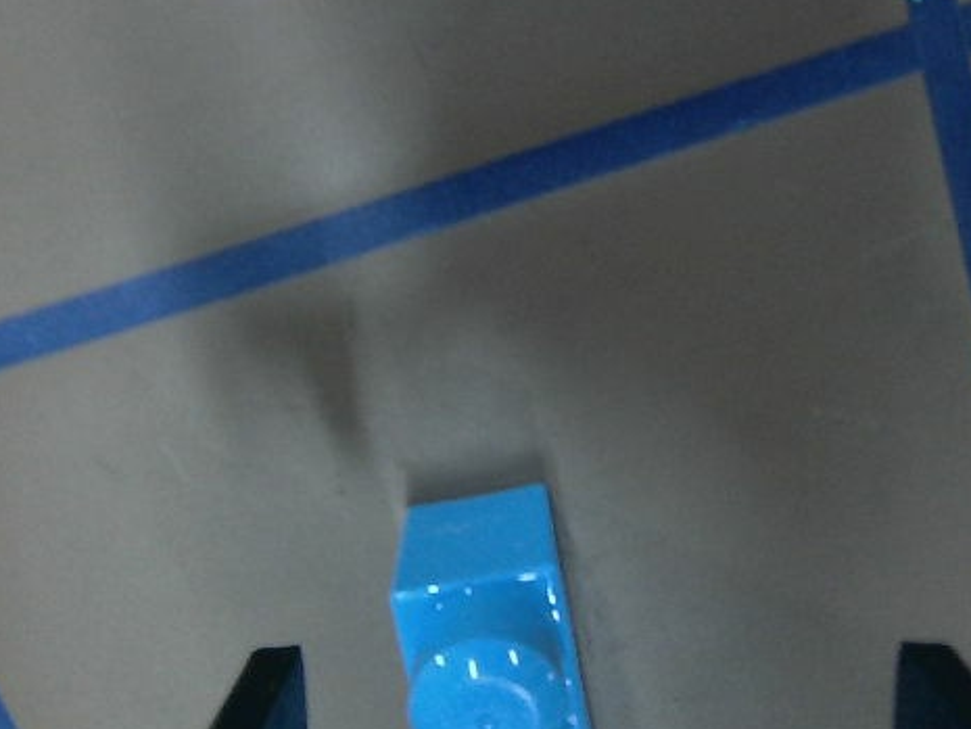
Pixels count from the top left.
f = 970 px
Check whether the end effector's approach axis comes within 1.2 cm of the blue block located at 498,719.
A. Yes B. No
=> B.
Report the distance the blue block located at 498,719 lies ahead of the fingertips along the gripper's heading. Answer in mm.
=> 7 mm
